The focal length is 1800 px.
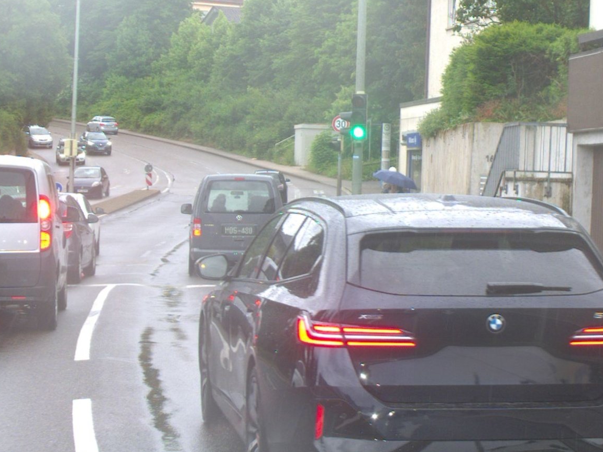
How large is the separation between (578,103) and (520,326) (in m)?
26.4

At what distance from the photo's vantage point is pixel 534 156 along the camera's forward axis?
35434 millimetres

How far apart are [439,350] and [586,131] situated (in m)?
22.8

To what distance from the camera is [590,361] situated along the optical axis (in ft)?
24.5

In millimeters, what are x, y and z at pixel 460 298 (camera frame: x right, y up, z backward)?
(657, -296, -7437)

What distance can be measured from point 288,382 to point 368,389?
33 centimetres

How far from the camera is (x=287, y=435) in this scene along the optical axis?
24.6 ft

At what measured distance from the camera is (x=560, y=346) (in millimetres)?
7434

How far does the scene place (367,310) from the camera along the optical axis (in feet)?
24.3

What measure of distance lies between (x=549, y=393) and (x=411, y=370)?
595mm

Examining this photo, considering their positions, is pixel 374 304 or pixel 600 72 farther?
pixel 600 72

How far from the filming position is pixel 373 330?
743cm

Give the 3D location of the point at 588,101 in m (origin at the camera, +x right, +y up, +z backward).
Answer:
(4.70, 2.02, -29.59)

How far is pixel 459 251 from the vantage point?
741 centimetres

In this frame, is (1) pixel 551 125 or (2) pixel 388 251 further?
(1) pixel 551 125

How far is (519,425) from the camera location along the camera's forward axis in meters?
7.40

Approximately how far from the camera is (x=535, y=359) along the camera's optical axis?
24.4ft

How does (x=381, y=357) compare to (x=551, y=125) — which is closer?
(x=381, y=357)

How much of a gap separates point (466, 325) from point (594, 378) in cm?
56

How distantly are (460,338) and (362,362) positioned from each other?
1.38ft

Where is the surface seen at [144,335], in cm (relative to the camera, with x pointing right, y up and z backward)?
(-163, -113, -1867)
